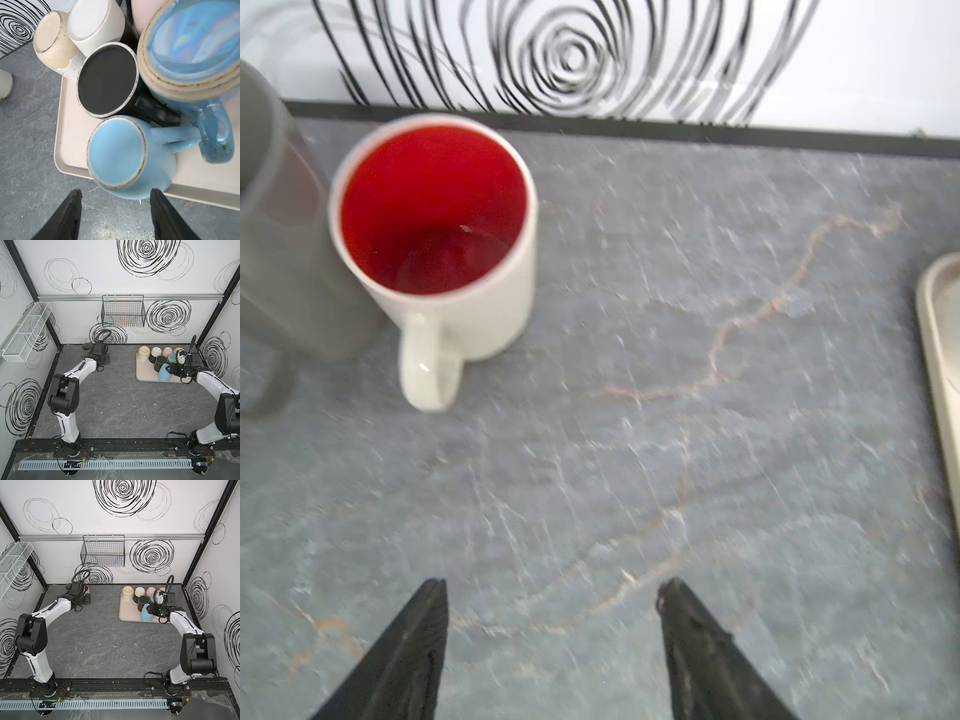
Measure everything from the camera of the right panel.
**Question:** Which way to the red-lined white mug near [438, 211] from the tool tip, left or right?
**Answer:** left

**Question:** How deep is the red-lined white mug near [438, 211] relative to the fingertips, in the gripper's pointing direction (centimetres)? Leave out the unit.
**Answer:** 17.9

